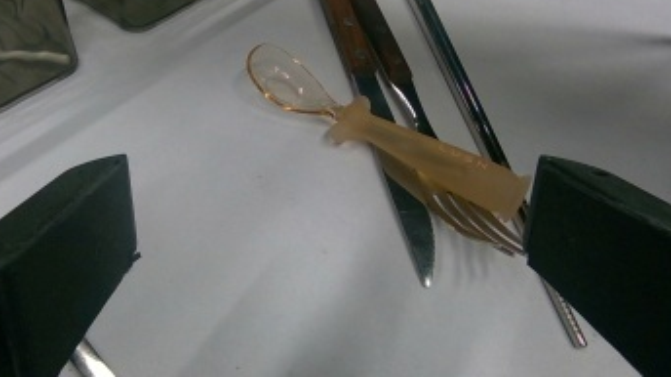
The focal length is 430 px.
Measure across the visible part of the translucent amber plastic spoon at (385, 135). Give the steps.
Actual size ≈ 13.7 cm
Edge pixels: (248, 64), (518, 205)
Size in the image = √((518 - 248)² + (205 - 64)²) = 305 px
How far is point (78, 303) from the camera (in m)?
0.069
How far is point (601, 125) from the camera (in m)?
0.225
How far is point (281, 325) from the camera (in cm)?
13.5
